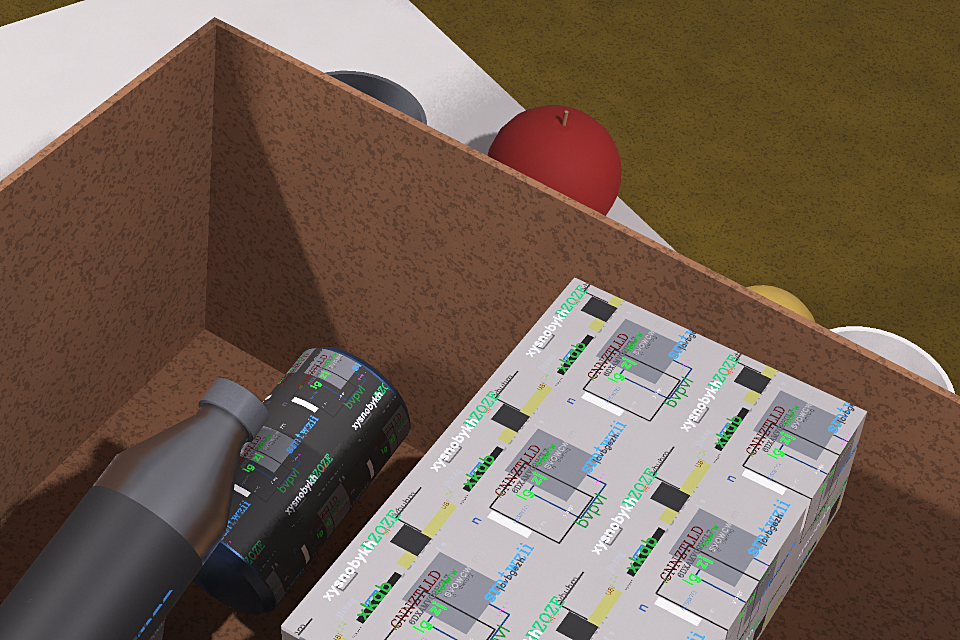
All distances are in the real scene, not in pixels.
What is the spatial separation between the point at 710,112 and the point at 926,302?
0.431 meters

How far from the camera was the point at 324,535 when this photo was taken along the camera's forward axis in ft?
2.877

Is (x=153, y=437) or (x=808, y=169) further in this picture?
(x=808, y=169)

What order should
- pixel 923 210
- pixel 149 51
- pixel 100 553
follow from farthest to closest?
1. pixel 923 210
2. pixel 149 51
3. pixel 100 553

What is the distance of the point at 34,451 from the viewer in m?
0.940

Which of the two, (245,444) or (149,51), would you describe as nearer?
(245,444)

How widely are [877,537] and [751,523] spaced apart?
172mm

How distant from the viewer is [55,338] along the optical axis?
903mm

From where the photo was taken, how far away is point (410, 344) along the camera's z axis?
96.1 centimetres

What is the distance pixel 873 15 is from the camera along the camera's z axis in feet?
9.374

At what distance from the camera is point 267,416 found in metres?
0.841

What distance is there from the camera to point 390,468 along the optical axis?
1001 mm

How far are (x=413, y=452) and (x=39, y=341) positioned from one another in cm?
22.1

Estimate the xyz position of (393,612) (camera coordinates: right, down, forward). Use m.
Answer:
(-0.032, 0.107, 0.677)

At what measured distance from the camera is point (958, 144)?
2666 millimetres

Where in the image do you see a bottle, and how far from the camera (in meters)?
(139, 530), 0.783 meters

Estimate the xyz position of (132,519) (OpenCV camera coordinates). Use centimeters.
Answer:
(-14.7, 8.5, 78.4)

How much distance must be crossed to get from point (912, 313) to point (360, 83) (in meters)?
1.459
